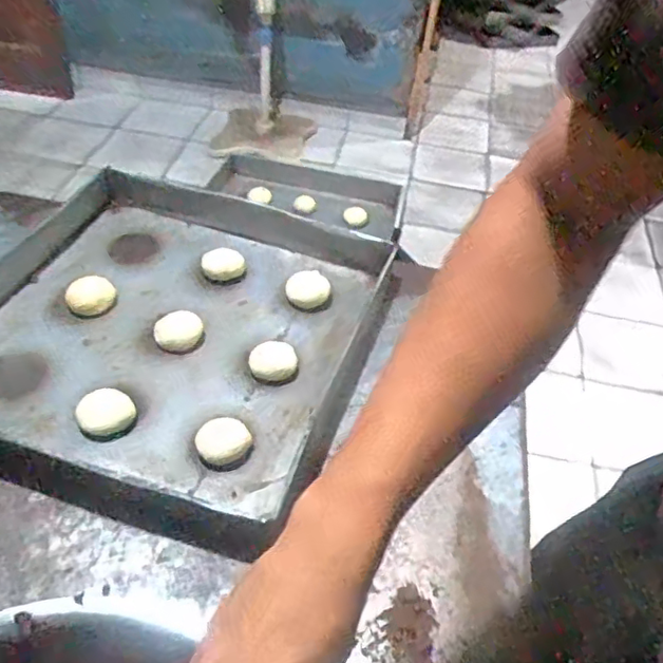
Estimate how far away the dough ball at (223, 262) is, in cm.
87.5
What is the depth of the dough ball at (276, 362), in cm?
77.1
